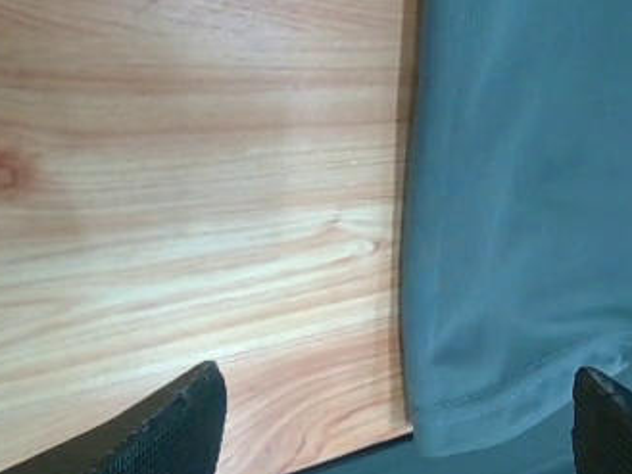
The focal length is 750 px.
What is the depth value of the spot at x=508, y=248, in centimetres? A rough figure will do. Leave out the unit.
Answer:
23
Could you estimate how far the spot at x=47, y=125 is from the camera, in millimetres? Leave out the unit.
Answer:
159
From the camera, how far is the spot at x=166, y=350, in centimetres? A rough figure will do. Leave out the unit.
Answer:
20
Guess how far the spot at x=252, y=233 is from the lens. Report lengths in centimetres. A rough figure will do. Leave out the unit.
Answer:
19
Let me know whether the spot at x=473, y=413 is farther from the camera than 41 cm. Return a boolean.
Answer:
false
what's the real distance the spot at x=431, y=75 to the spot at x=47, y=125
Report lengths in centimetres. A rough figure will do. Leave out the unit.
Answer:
9
